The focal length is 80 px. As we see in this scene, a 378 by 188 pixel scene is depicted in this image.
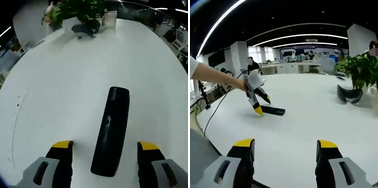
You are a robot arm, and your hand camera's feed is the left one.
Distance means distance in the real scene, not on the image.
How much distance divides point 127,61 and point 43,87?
265 millimetres

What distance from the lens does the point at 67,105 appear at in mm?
174

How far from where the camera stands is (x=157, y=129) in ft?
0.39

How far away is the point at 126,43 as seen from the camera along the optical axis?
290 mm

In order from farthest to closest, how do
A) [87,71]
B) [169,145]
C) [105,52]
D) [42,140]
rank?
1. [105,52]
2. [87,71]
3. [42,140]
4. [169,145]

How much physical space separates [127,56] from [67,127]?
25.9 centimetres

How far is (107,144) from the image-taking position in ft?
0.32

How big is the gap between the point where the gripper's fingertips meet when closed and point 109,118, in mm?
24

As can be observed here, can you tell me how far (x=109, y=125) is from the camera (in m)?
0.12

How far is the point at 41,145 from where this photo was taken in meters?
0.13

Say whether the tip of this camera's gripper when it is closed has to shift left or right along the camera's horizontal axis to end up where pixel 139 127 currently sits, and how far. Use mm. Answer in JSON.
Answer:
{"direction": "right", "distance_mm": 69}

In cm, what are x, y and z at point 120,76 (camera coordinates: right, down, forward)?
(6.4, -4.5, 19.5)

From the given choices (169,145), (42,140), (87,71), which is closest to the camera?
(169,145)

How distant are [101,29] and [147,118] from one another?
566mm

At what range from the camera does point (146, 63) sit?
0.703ft

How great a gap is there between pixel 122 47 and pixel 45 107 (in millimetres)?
326

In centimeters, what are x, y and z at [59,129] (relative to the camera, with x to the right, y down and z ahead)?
(-7.3, 7.0, 15.0)

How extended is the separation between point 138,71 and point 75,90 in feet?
0.58

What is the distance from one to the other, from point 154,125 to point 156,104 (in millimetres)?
51

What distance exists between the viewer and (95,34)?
37.2cm

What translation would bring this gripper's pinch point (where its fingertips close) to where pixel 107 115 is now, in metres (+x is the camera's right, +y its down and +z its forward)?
(0.007, -0.025, 0.012)

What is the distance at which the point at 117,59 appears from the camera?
23.1 centimetres

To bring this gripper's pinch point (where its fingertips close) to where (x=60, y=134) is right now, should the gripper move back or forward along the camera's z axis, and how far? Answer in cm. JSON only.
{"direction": "forward", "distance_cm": 2.5}

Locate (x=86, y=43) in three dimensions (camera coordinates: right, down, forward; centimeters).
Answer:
(-3.9, -22.3, 31.6)

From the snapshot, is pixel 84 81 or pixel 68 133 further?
pixel 84 81

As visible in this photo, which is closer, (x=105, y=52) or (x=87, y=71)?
(x=87, y=71)
